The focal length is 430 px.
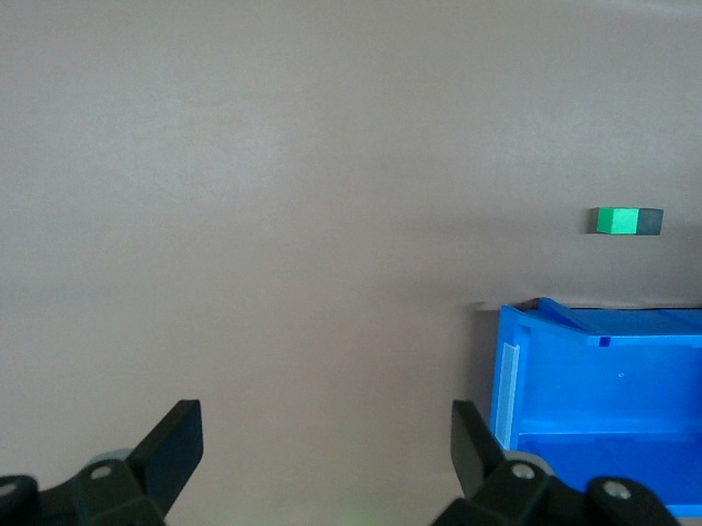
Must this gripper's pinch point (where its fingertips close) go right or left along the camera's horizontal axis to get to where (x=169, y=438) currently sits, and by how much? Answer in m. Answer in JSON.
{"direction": "left", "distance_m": 0.044}

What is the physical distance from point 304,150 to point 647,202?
488 mm

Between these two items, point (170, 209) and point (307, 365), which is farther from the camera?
point (307, 365)

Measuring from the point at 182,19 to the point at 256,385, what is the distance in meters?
0.51

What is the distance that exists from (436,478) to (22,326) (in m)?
0.66

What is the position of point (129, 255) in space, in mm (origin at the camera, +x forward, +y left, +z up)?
(596, 316, 17)

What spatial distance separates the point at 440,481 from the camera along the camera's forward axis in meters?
0.67

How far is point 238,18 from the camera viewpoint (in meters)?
0.54

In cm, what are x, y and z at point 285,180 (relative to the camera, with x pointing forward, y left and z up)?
(58.2, 9.3, 12.0)

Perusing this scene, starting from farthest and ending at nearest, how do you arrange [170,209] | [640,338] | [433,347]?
[433,347] > [170,209] > [640,338]

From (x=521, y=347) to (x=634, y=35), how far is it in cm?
43.8

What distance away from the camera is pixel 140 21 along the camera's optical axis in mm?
539

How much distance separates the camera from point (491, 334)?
0.63 metres

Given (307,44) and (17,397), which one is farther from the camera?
(17,397)

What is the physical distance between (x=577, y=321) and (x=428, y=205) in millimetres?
243

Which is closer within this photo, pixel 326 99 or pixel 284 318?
pixel 326 99

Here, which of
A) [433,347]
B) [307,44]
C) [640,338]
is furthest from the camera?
[433,347]

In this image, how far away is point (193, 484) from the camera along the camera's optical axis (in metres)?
0.67

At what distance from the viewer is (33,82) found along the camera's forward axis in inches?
21.69

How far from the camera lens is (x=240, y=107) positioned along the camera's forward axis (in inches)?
22.15

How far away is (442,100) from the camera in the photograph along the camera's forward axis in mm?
566

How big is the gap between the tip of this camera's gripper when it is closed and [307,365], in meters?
0.48

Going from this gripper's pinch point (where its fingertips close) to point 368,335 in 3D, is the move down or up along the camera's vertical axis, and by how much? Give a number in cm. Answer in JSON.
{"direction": "down", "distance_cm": 3.8}

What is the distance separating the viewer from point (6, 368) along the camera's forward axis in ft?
2.04

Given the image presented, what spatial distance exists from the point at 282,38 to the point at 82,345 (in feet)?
1.70

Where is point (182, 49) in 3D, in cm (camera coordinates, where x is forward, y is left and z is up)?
(54.7, 22.2, 28.3)

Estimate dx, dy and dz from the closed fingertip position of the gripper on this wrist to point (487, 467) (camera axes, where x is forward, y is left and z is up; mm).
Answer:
(-51, -46, 9)
